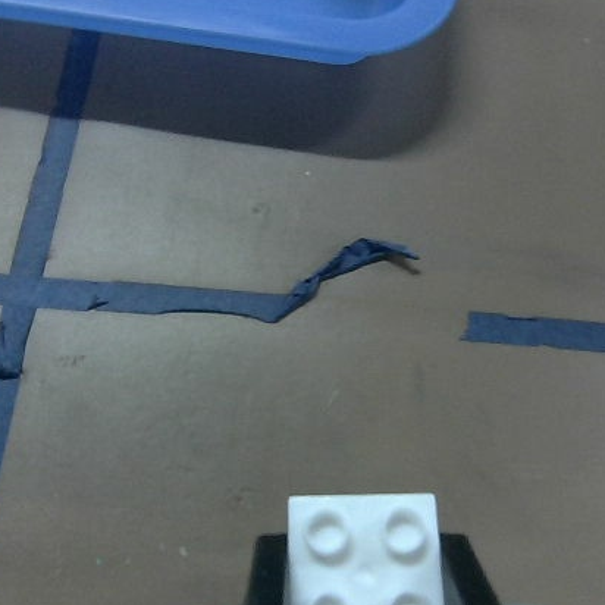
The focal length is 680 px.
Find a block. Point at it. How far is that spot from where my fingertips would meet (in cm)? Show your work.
Where the fingertips would meet: at (361, 577), depth ≈ 16.0 cm
Block: at (364, 558), depth ≈ 14.1 cm
Ahead = object depth - fingertip depth = 14.1 - 16.0 = -1.9 cm
Right of the fingertips ≈ -0.1 cm
Down from the fingertips ≈ -1.1 cm
Total distance = sqrt(ahead^2 + right^2 + down^2) = sqrt((-1.9)^2 + (-0.1)^2 + (-1.1)^2) = 2.2 cm
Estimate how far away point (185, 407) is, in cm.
19.7
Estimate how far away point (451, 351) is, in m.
0.211
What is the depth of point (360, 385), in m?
0.204
